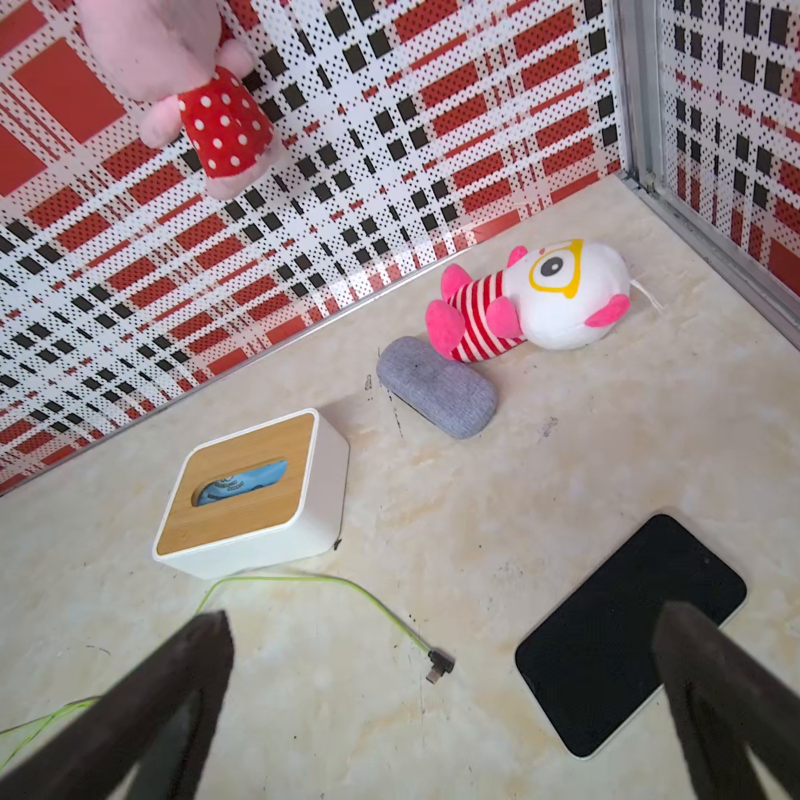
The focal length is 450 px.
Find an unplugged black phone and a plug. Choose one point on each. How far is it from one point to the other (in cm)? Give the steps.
Unplugged black phone: at (587, 665), depth ≈ 28.9 cm
Plug: at (441, 659), depth ≈ 32.9 cm
Gap across the image ≈ 9.7 cm
Depth gap = 32.9 − 28.9 = 4.0 cm
Total distance = √(gap across the image² + depth gap²) = √(9.7² + 4.0²) = 10.5 cm
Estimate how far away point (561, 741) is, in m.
0.278
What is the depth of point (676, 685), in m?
0.089
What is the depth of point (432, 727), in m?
0.311
